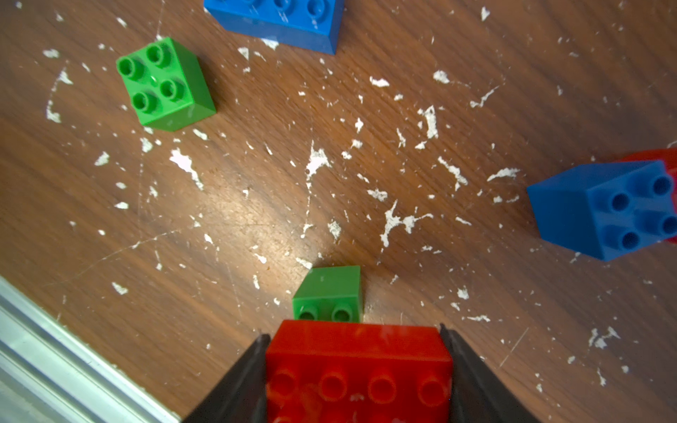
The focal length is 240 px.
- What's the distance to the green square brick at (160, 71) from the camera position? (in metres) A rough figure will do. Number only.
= 0.12
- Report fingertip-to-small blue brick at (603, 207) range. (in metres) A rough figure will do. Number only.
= 0.12
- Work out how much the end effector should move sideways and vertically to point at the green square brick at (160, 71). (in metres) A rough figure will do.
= 0.10 to the left, 0.09 up
